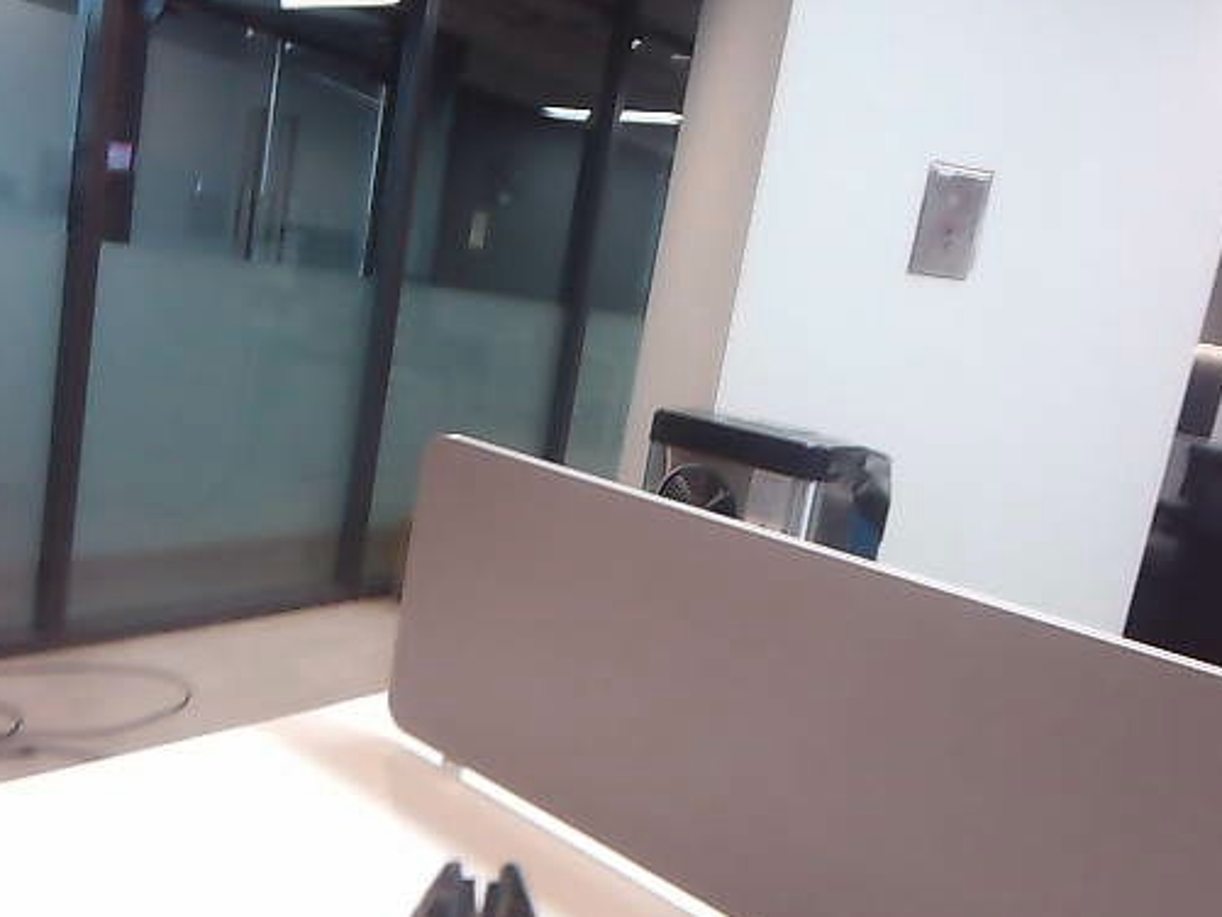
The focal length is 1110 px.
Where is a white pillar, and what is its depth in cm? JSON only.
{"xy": [1015, 215], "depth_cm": 214.3}
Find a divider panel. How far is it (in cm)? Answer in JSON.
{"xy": [893, 749], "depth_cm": 83.0}
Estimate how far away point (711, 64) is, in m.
2.42
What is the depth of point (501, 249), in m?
4.24
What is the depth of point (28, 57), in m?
2.95
